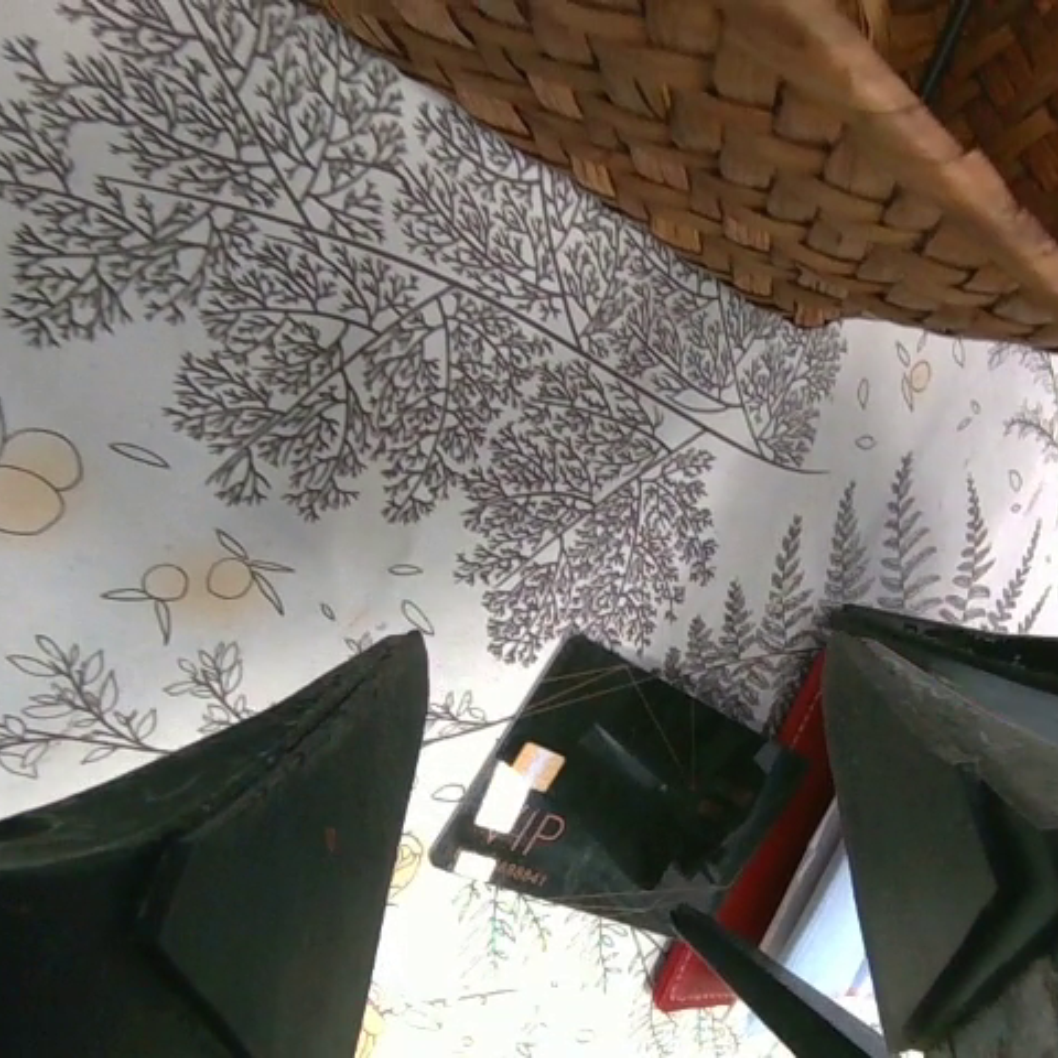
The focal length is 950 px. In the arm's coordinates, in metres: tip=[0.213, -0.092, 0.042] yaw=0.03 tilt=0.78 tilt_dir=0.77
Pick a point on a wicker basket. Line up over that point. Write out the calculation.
Wicker basket: at (860, 208)
Spot straight below the gripper: (519, 583)
Error right in the image ≈ 0.013 m
Error up in the image ≈ 0.068 m
Image right, in the arm's axes = (cos(yaw), sin(yaw)) = (cos(0.03), sin(0.03)) = (1.000, 0.030)
Image up, in the arm's axes = (-sin(yaw), cos(yaw)) = (-0.030, 1.000)
Move = error right × image right + error up × image up = 0.013 × (1.000, 0.030) + 0.068 × (-0.030, 1.000) = (0.011, 0.068) m
Goal = tip + move = (0.213, -0.092) + (0.011, 0.068) = (0.224, -0.024) m
Distance to move = √(0.011² + 0.068²) = 0.069 m
Lined up before the move (within 0.02 m)? 0.069 ≥ 0.02, so no
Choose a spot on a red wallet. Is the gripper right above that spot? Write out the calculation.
Red wallet: at (686, 990)
Spot straight below the gripper: (519, 583)
Error right in the image ≈ 0.042 m
Error up in the image ≈ -0.127 m
Image right, in the arm's axes = (cos(yaw), sin(yaw)) = (cos(0.03), sin(0.03)) = (1.000, 0.030)
Image up, in the arm's axes = (-sin(yaw), cos(yaw)) = (-0.030, 1.000)
Move = error right × image right + error up × image up = 0.042 × (1.000, 0.030) + (-0.127) × (-0.030, 1.000) = (0.046, -0.126) m
Goal = tip + move = (0.213, -0.092) + (0.046, -0.126) = (0.259, -0.218) m
Distance to move = √(0.046² + (-0.126)²) = 0.134 m
Lined up (within 0.02 m)? 0.134 ≥ 0.02, so no
